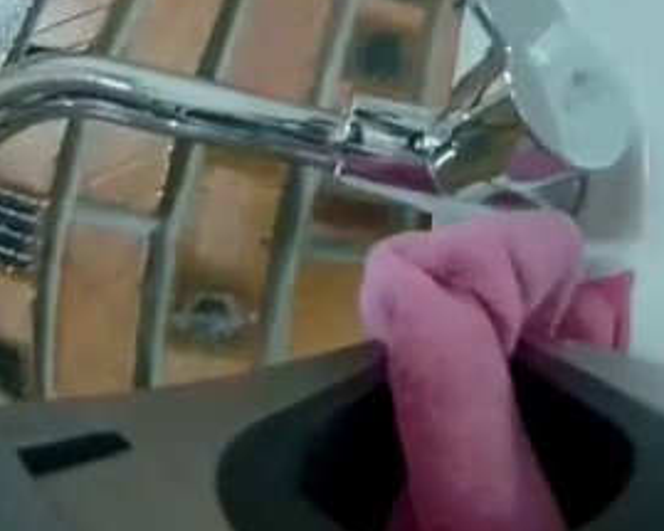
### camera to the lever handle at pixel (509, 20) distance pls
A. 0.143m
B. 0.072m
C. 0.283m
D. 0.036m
B

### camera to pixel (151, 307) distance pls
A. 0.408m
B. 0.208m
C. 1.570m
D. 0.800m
B

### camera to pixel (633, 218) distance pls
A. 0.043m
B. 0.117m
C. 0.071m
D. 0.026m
B

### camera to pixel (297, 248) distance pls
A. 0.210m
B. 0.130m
A

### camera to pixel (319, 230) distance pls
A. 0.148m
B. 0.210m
B

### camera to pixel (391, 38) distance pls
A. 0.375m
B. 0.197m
B

